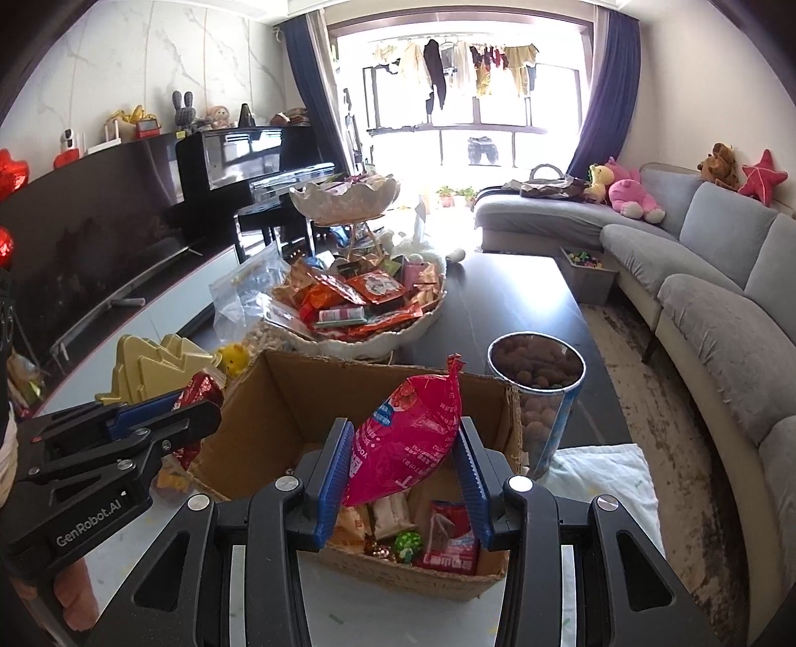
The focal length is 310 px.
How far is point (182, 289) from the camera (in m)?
1.133
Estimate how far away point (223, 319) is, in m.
0.432
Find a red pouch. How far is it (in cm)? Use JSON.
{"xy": [451, 547], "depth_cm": 21.9}
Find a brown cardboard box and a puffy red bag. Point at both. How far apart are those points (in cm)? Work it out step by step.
Brown cardboard box: at (280, 412), depth ≈ 30.7 cm
Puffy red bag: at (407, 436), depth ≈ 10.0 cm
Gap in the image plane ≈ 14.0 cm
Depth gap = 30.7 − 10.0 = 20.7 cm
Total distance = √(gap in the image plane² + depth gap²) = √(14.0² + 20.7²) = 25.0 cm
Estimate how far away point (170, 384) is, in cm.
28.9
